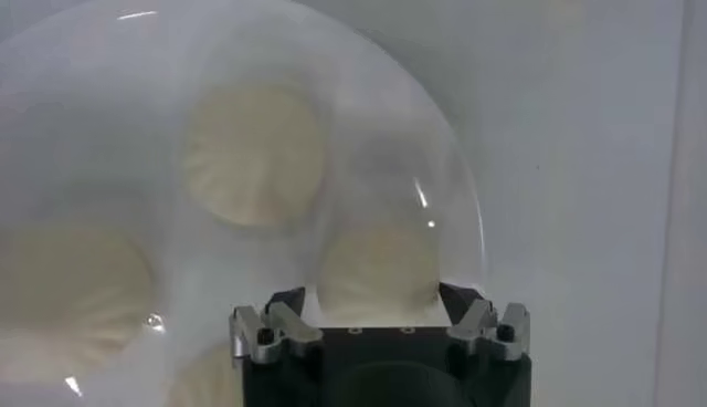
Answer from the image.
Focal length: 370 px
[INFO] distance camera to the point at (x=657, y=186): 12.9 inches
[INFO] more remote of the point at (x=566, y=348) and the point at (x=426, y=58): the point at (x=566, y=348)
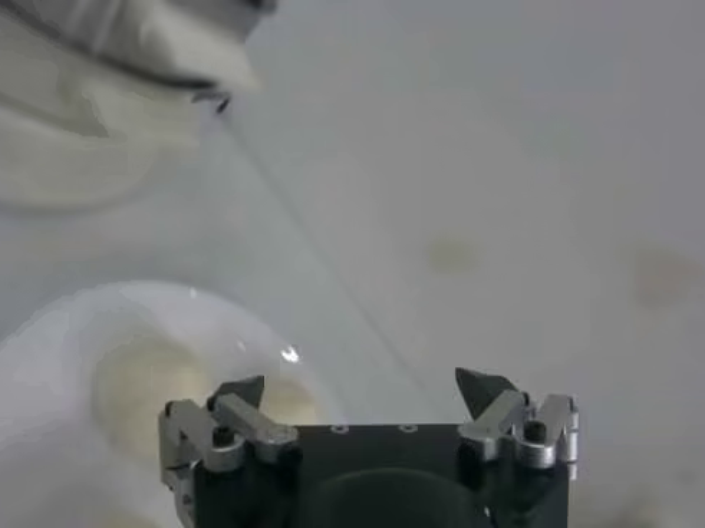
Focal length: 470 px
[INFO] distance camera to the point at (x=639, y=353): 22.9 inches
[INFO] more remote of the point at (x=544, y=112) and the point at (x=92, y=220): the point at (x=544, y=112)
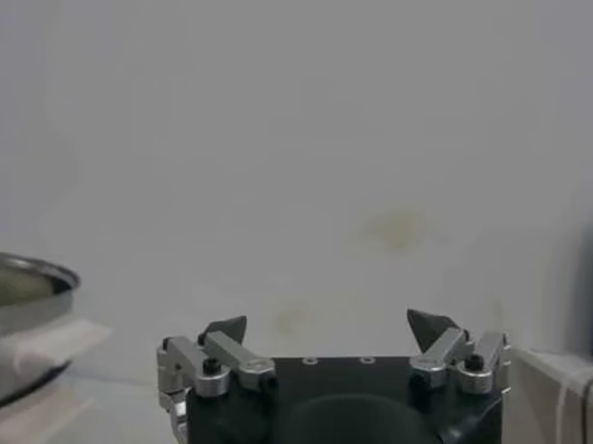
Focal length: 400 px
[INFO] distance camera to the point at (x=219, y=168): 27.3 inches
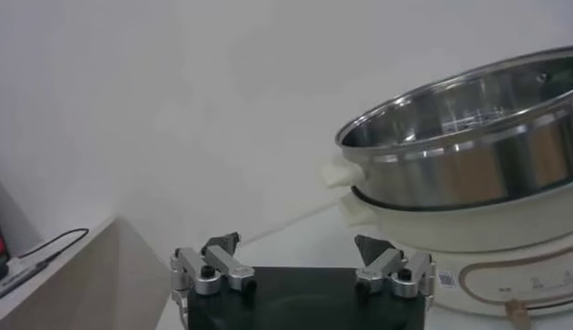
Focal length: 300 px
[INFO] distance camera to the point at (x=397, y=165): 12.3 inches
